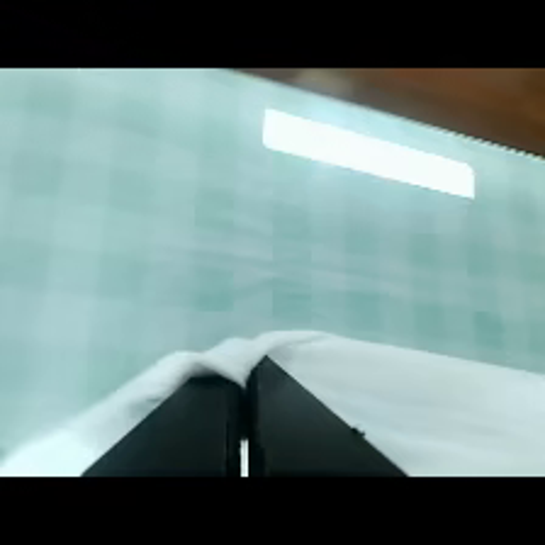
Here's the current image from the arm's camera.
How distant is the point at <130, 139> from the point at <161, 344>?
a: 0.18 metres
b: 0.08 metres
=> a
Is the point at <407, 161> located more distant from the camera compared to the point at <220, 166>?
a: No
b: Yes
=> b
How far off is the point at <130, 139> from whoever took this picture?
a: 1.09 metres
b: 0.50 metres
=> b
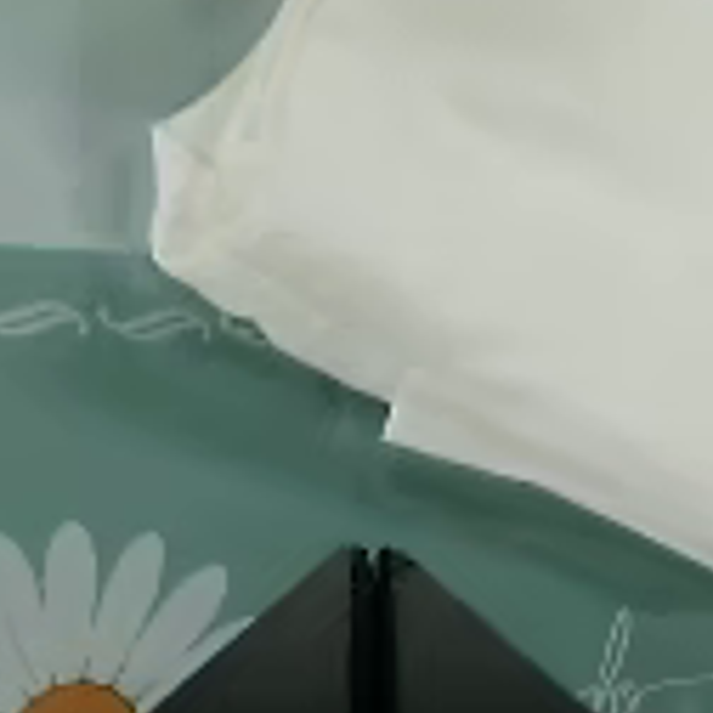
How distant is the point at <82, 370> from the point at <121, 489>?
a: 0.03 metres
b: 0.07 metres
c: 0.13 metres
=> a
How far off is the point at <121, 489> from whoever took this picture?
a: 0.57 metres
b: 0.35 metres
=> b
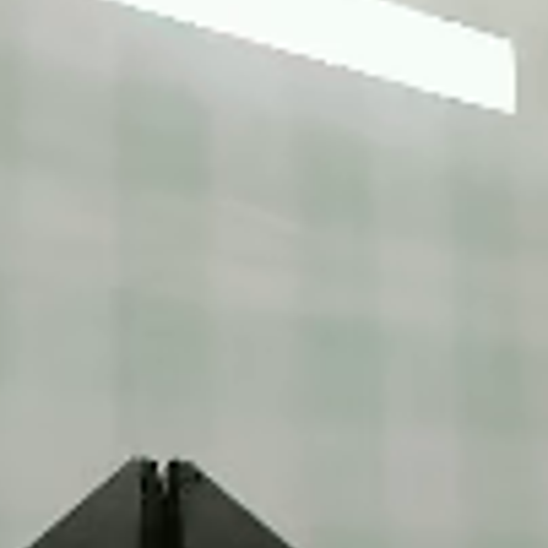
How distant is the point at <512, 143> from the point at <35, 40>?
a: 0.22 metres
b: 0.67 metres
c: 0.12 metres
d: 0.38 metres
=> a
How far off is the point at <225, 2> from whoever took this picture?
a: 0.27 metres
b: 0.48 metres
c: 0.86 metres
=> b
